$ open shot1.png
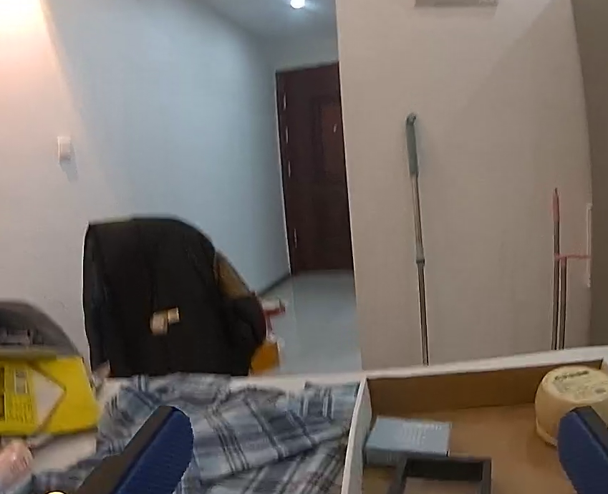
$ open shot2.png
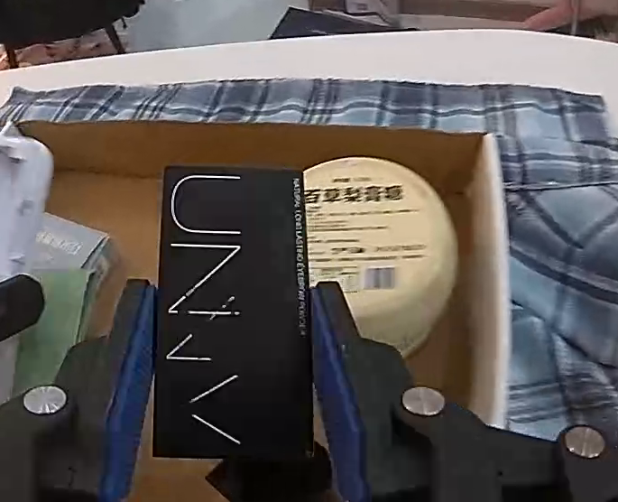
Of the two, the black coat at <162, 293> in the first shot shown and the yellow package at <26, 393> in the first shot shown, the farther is the black coat.
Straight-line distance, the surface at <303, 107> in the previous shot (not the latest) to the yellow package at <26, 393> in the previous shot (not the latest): 14.3 ft.
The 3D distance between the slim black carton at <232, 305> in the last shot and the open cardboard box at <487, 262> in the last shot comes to 0.4 ft.
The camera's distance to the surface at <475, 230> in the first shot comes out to 5.1 ft.
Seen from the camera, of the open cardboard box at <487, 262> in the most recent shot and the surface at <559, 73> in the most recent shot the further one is the surface at <559, 73> in the most recent shot.
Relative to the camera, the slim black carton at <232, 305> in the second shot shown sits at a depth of 0.4 ft.
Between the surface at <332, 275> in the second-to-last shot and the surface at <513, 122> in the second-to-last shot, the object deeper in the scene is the surface at <332, 275> in the second-to-last shot.
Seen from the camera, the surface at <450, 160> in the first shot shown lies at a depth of 5.2 ft.
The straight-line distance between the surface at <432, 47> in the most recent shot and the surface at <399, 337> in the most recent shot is 0.7 ft.
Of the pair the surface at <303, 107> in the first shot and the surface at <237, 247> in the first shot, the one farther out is the surface at <303, 107> in the first shot.
